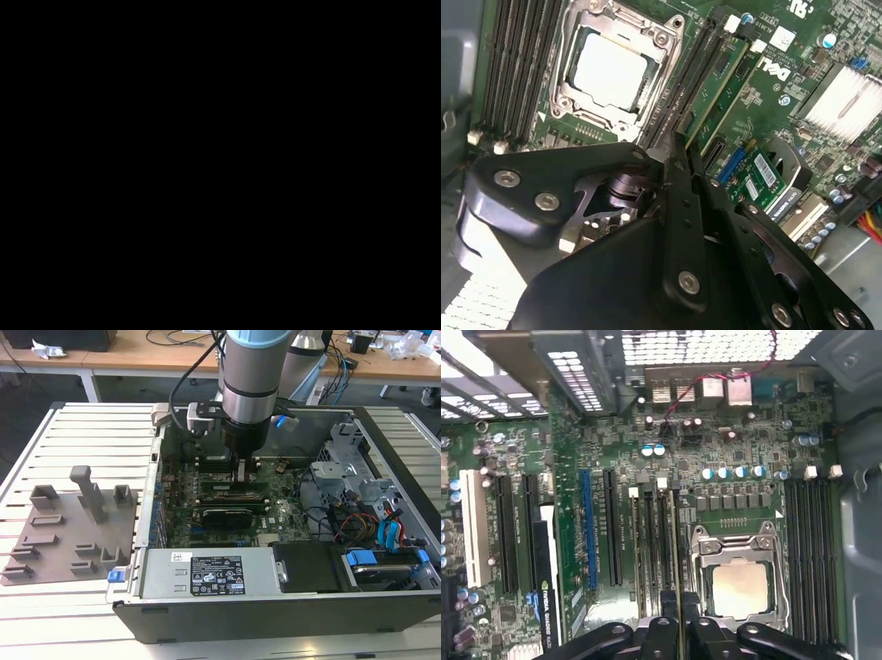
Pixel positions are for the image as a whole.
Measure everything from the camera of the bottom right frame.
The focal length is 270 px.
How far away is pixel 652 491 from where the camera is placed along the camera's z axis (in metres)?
0.21

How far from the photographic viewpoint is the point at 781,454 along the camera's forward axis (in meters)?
0.22

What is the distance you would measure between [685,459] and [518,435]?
133 mm

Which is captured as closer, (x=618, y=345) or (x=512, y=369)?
(x=512, y=369)

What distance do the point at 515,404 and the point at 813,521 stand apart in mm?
239

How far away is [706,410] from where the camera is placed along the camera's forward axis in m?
0.22

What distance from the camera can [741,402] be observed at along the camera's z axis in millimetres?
191

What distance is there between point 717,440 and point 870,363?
10.3 centimetres

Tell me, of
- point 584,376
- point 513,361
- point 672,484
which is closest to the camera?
point 513,361

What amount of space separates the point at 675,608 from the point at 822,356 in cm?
17.5

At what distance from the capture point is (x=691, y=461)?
21.8 cm

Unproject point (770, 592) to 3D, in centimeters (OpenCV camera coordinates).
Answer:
(8.9, 7.6, 22.0)

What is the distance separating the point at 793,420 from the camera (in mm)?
223

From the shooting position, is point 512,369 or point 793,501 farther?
point 793,501

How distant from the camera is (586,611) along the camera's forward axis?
0.19m

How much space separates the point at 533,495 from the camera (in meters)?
0.20

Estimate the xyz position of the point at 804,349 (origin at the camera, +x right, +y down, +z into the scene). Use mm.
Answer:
(91, -95, 171)

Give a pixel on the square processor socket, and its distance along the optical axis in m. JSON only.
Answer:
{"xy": [740, 587], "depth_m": 0.213}
